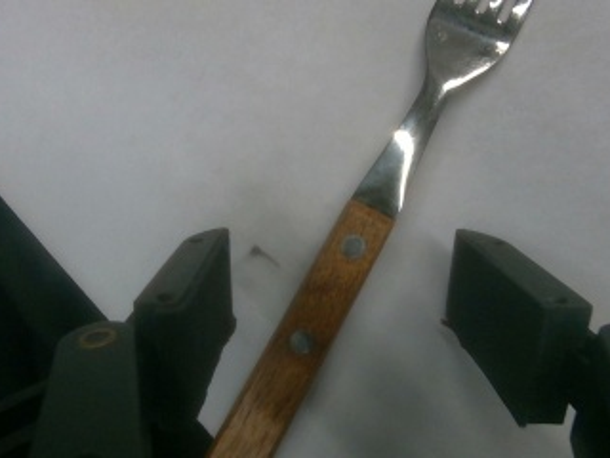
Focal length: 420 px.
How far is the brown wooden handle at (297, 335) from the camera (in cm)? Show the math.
Actual size ≈ 1.3 cm
Endpoints: (279, 325), (326, 351)
Apparent size = √((326 − 279)² + (351 − 325)²) = 54 px
Depth = focal length × actual size / apparent size = 420 × 1.3 / 54 = 10.1 cm
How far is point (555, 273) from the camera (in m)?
0.11
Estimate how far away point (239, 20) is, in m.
0.12
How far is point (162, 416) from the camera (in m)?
0.07
